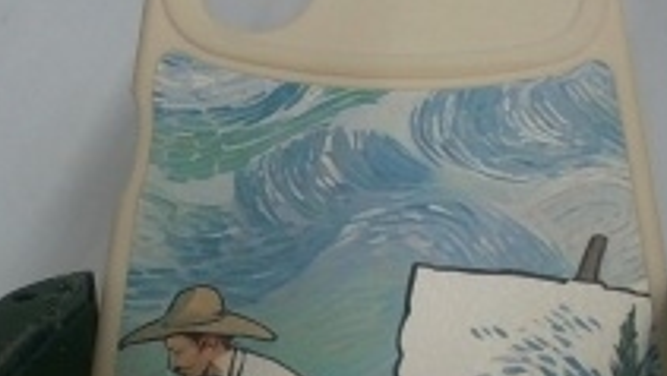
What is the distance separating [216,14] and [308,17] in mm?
14

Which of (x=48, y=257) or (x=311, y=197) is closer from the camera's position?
(x=311, y=197)

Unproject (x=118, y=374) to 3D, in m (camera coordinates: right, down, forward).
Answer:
(-0.027, 0.023, 0.082)

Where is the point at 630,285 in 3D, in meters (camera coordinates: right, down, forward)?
(0.039, 0.013, 0.089)

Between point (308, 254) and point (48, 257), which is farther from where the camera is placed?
point (48, 257)

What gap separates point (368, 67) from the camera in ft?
0.342

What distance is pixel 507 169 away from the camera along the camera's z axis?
9.7 centimetres

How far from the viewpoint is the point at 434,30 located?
0.356ft

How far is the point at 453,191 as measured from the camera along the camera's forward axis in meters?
0.095

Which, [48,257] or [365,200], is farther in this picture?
[48,257]

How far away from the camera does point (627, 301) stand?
8.8 cm

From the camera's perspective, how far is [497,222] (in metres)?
0.093

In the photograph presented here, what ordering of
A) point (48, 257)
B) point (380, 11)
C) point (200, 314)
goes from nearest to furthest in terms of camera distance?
point (200, 314), point (380, 11), point (48, 257)

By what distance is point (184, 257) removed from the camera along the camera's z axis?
90 millimetres

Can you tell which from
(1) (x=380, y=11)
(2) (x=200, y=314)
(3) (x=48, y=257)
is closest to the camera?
(2) (x=200, y=314)

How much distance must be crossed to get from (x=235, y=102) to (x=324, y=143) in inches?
0.58

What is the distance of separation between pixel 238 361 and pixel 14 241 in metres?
0.115

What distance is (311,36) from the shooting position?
107 millimetres

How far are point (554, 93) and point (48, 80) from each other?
0.494 feet

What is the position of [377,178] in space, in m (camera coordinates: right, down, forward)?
(0.006, -0.001, 0.095)

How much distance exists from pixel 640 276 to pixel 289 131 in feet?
0.168

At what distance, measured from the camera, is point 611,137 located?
0.100 meters
